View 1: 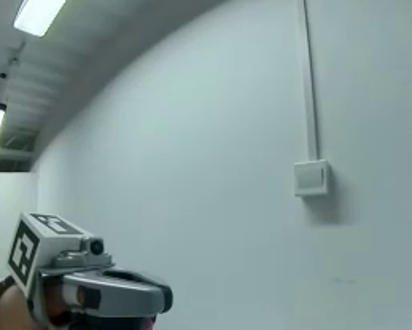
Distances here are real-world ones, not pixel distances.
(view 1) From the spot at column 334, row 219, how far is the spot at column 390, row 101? ~35.5 centimeters
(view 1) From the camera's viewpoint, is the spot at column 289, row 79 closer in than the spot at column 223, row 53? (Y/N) Y
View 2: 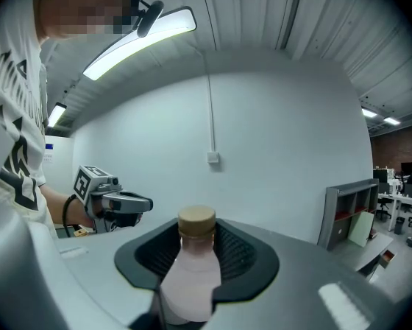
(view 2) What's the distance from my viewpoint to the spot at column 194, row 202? ~94.7 centimeters
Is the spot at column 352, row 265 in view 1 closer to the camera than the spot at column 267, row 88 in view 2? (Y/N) Y
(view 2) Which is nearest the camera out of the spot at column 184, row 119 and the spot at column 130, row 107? the spot at column 184, row 119
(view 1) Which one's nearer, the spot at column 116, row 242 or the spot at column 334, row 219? the spot at column 334, row 219
